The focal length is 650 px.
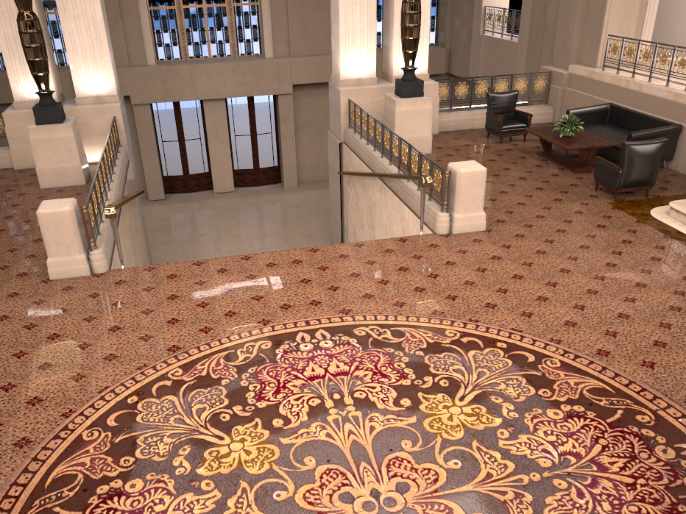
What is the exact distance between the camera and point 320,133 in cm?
2013

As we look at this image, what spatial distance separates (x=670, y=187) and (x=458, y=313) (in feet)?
17.3

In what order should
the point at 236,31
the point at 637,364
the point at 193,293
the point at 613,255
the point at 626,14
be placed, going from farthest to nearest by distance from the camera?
the point at 236,31 > the point at 626,14 > the point at 613,255 > the point at 193,293 > the point at 637,364

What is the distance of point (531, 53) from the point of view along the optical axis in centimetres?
1534

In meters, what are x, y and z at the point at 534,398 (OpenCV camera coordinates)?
(1.53, 1.14, 5.13)

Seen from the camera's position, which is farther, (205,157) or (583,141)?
(205,157)

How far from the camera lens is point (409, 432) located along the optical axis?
477 cm

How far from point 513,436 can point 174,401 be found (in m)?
2.68

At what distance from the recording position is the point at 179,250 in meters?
15.7

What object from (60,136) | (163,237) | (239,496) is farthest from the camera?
(163,237)

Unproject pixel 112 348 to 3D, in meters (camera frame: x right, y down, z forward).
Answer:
(-2.14, 0.85, 5.94)

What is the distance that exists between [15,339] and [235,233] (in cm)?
1065

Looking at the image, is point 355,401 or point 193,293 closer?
point 355,401

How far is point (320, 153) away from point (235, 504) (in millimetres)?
16963

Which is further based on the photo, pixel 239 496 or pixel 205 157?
pixel 205 157

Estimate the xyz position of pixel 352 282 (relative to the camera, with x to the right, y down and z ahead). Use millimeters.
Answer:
(108, 278, 7135)

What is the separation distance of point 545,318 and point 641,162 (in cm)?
389

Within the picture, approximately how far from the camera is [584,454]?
4522 mm

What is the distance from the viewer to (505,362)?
561 centimetres

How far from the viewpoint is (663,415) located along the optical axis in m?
4.91

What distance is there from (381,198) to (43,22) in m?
6.52

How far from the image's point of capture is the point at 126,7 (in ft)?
57.0

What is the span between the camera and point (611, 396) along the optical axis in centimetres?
514
